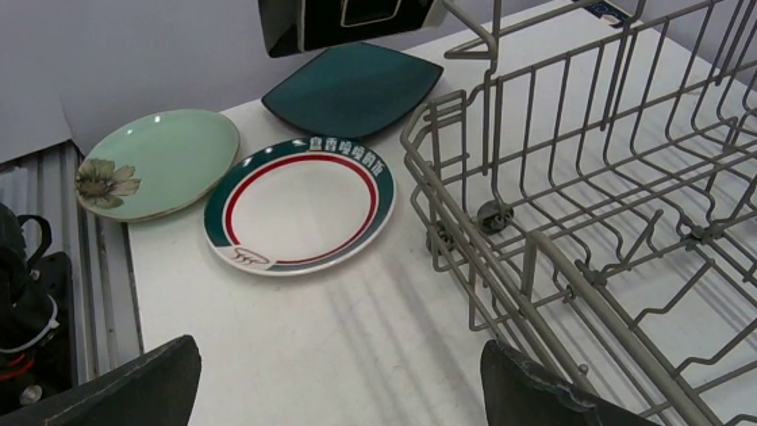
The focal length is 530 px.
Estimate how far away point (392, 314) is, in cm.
46.9
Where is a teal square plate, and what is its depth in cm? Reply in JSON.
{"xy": [356, 89], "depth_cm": 65.3}
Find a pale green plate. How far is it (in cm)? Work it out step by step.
Pixel: (164, 160)
Endpoints: (75, 192), (238, 137)
Apparent size = sqrt((238 - 75)^2 + (192 - 137)^2) = 172 px
Actual size: about 19.8 cm
Distance = focal length * actual size / apparent size = 530 * 19.8 / 172 = 61.0 cm
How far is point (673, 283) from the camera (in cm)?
43.6
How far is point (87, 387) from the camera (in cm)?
10.4
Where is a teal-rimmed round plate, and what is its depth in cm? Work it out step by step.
Pixel: (304, 203)
Endpoints: (207, 237), (392, 175)
Apparent size = sqrt((392 - 207)^2 + (237 - 175)^2) = 195 px
Actual size: about 19.8 cm
Distance = focal length * actual size / apparent size = 530 * 19.8 / 195 = 53.8 cm
